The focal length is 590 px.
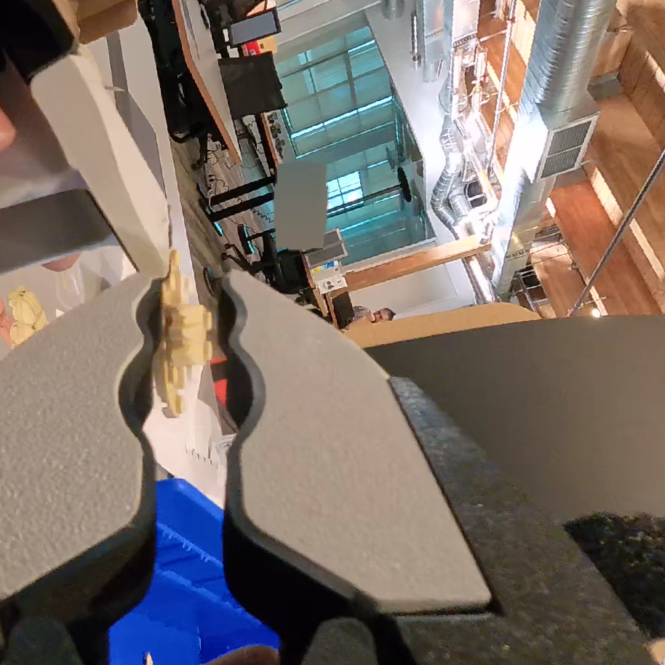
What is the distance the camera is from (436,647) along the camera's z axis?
0.212ft

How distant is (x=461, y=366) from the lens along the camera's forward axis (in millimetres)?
656

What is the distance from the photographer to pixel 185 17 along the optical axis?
2.455 metres

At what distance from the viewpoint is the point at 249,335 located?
104 millimetres

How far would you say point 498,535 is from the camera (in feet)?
0.257

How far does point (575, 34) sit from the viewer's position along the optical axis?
3848mm

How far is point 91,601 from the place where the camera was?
0.214 ft

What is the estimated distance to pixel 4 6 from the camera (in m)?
0.121

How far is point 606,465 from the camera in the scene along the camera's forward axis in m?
0.631
